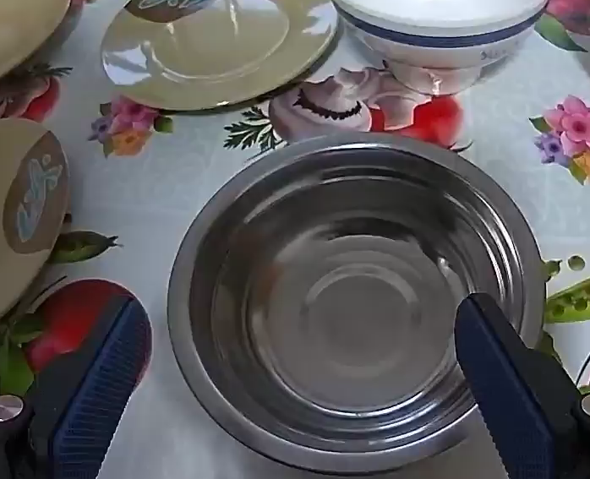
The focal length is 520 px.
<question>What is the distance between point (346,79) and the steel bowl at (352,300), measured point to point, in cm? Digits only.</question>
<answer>12.9</answer>
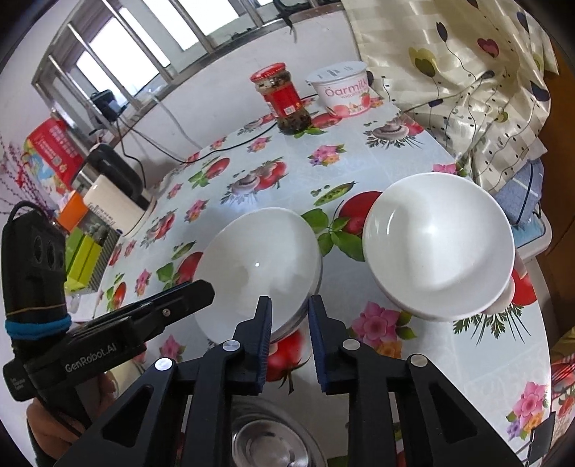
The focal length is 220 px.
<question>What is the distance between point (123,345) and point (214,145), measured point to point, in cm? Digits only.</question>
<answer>56.1</answer>
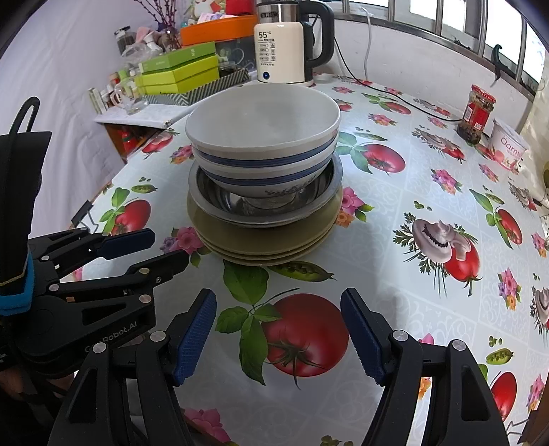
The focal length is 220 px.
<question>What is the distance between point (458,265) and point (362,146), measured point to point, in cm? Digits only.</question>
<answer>21.0</answer>
